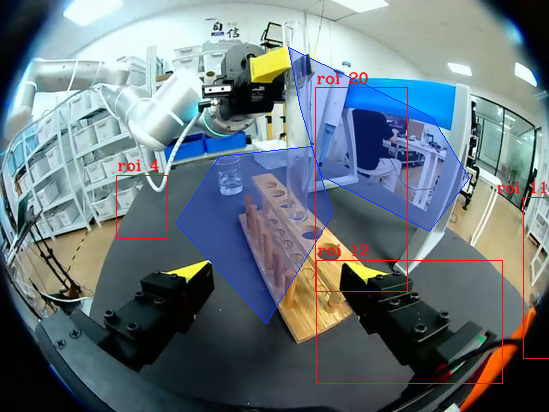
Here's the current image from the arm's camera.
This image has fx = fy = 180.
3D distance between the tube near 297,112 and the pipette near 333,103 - 8 inches.
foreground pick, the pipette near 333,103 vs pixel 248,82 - Pixel 248,82.
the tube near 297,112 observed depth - 5 inches.
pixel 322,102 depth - 97 inches.
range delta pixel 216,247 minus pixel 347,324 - 5 inches.
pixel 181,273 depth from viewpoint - 3 inches.
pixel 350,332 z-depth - 6 inches.
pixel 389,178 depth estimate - 64 inches.
